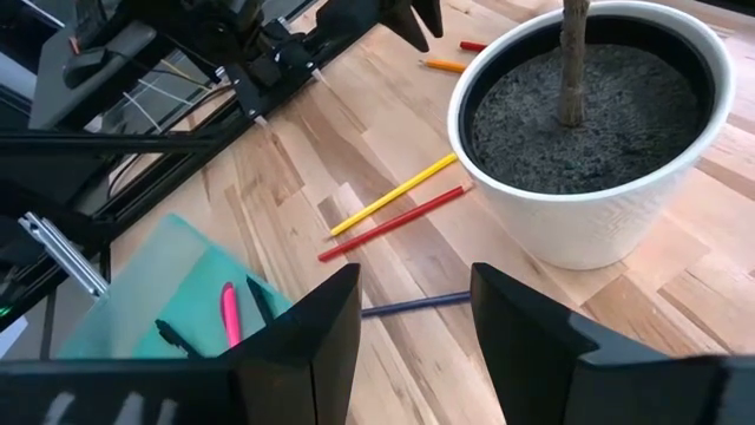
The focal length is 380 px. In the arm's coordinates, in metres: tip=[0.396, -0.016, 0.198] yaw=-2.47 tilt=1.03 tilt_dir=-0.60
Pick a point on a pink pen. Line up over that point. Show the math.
Pink pen: at (229, 307)
Where the gripper would land: (534, 391)
Offset right in the picture ≈ -0.283 m
Offset up in the picture ≈ 0.097 m
Picture right, in the arm's axes = (cos(yaw), sin(yaw)) = (cos(-2.47), sin(-2.47)) = (-0.783, -0.622)
Picture up, in the arm's axes = (-sin(yaw), cos(yaw)) = (0.622, -0.783)
Move = offset right × picture right + offset up × picture up = -0.283 × (-0.783, -0.622) + 0.097 × (0.622, -0.783) = (0.282, 0.100) m
Goal = tip + move = (0.396, -0.016) + (0.282, 0.100) = (0.678, 0.084) m
Distance to move = √(0.282² + 0.100²) = 0.299 m
Lined up already (within 0.02 m)? 0.299 ≥ 0.02, so no
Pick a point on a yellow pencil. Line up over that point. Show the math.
Yellow pencil: at (402, 189)
Where the gripper would land: (534, 391)
Offset right in the picture ≈ -0.085 m
Offset up in the picture ≈ 0.193 m
Picture right, in the arm's axes = (cos(yaw), sin(yaw)) = (cos(-2.47), sin(-2.47)) = (-0.783, -0.622)
Picture up, in the arm's axes = (-sin(yaw), cos(yaw)) = (0.622, -0.783)
Move = offset right × picture right + offset up × picture up = -0.085 × (-0.783, -0.622) + 0.193 × (0.622, -0.783) = (0.187, -0.098) m
Goal = tip + move = (0.396, -0.016) + (0.187, -0.098) = (0.583, -0.114) m
Distance to move = √(0.187² + (-0.098)²) = 0.211 m
Lined up already (within 0.02 m)? 0.211 ≥ 0.02, so no
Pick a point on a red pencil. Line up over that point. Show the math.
Red pencil: at (422, 208)
Where the gripper would land: (534, 391)
Offset right in the picture ≈ -0.067 m
Offset up in the picture ≈ 0.165 m
Picture right, in the arm's axes = (cos(yaw), sin(yaw)) = (cos(-2.47), sin(-2.47)) = (-0.783, -0.622)
Picture up, in the arm's axes = (-sin(yaw), cos(yaw)) = (0.622, -0.783)
Move = offset right × picture right + offset up × picture up = -0.067 × (-0.783, -0.622) + 0.165 × (0.622, -0.783) = (0.155, -0.088) m
Goal = tip + move = (0.396, -0.016) + (0.155, -0.088) = (0.551, -0.104) m
Distance to move = √(0.155² + (-0.088)²) = 0.178 m
Lined up already (within 0.02 m)? 0.178 ≥ 0.02, so no
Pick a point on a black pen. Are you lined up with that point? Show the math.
Black pen: at (166, 331)
Where the gripper would land: (534, 391)
Offset right in the picture ≈ -0.375 m
Offset up in the picture ≈ 0.085 m
Picture right, in the arm's axes = (cos(yaw), sin(yaw)) = (cos(-2.47), sin(-2.47)) = (-0.783, -0.622)
Picture up, in the arm's axes = (-sin(yaw), cos(yaw)) = (0.622, -0.783)
Move = offset right × picture right + offset up × picture up = -0.375 × (-0.783, -0.622) + 0.085 × (0.622, -0.783) = (0.346, 0.167) m
Goal = tip + move = (0.396, -0.016) + (0.346, 0.167) = (0.742, 0.151) m
Distance to move = √(0.346² + 0.167²) = 0.384 m
Lined up (within 0.02 m)? 0.384 ≥ 0.02, so no
